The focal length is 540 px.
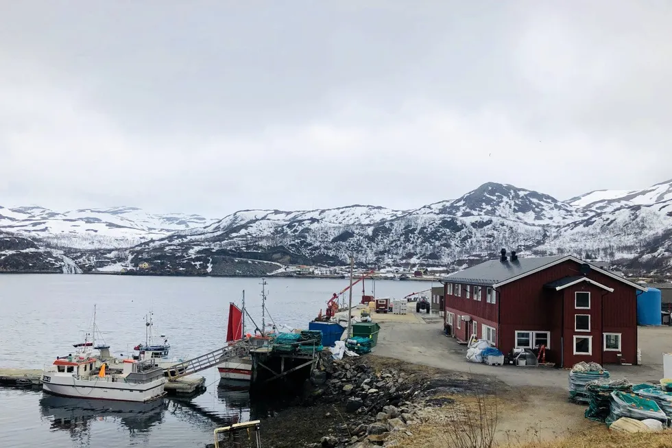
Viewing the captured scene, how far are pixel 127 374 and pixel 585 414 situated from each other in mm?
27612

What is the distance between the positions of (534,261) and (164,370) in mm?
27195

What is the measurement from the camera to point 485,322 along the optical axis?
3506 cm

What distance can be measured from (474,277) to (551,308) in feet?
27.1

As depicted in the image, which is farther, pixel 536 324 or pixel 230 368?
pixel 230 368

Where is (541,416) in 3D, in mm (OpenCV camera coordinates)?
(7494, 7006, 19531)

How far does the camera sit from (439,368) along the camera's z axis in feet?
96.6

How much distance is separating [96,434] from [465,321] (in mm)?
25646

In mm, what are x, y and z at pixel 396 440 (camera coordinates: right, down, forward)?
(2048, 7289, 18062)

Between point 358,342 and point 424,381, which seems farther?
point 358,342

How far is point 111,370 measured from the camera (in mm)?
36406

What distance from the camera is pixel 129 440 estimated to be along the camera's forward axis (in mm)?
28141

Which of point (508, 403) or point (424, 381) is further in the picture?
point (424, 381)

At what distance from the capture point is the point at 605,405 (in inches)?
727

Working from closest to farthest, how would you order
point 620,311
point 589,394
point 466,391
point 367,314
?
point 589,394
point 466,391
point 620,311
point 367,314

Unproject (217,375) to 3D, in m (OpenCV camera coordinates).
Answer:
(-9.59, 12.29, 43.41)

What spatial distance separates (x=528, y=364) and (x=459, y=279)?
43.7ft

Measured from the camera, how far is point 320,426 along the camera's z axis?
85.8 ft

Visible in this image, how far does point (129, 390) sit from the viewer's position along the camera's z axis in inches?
1348

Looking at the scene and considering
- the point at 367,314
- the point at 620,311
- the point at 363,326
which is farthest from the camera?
the point at 367,314

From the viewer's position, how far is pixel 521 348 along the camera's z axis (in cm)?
3147

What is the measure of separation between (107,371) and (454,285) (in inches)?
1085

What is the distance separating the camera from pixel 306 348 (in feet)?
118
